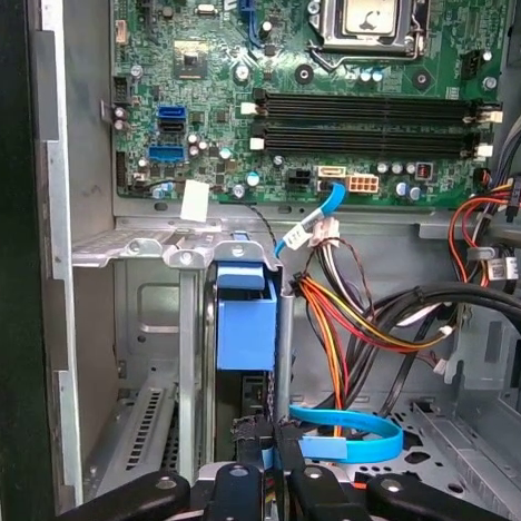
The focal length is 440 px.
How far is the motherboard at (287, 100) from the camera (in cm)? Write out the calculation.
True size ≈ 24.3 cm
Endpoints: (113, 98), (497, 104)
Size in the image = √((497 - 113)² + (104 - 98)²) = 384 px
Depth = focal length × true size / size in the image = 440 × 24.3 / 384 = 27.8 cm
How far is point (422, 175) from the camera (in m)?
0.29
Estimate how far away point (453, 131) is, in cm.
28.5
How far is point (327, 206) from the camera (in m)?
0.25
